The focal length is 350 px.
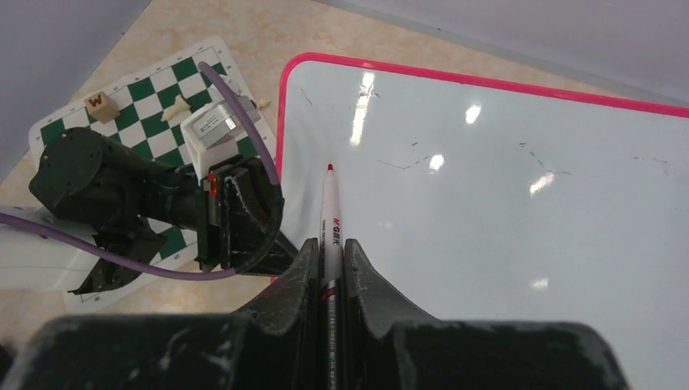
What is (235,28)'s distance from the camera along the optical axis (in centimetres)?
57.9

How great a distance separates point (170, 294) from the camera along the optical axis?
1.439ft

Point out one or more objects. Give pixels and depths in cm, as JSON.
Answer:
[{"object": "red-tipped marker", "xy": [329, 207], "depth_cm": 15.2}]

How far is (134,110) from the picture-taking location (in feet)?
1.761

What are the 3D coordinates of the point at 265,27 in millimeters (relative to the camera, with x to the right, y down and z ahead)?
(-131, -280, 573)

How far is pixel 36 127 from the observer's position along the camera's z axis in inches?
21.41

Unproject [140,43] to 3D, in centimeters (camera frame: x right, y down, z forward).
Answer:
(-34.5, -25.9, 58.5)

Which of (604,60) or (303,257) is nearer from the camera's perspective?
(303,257)

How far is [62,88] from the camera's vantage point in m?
0.572

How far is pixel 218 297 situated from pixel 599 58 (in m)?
0.603

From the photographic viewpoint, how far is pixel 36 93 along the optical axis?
554 millimetres

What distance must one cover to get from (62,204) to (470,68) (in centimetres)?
50.9

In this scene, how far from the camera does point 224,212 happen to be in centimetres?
29.8

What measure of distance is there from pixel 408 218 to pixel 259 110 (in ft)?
1.024

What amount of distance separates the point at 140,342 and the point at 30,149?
0.686 metres

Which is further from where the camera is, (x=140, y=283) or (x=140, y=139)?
(x=140, y=139)

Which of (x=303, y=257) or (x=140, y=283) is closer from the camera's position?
(x=303, y=257)

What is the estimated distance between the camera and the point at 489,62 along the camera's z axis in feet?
1.685
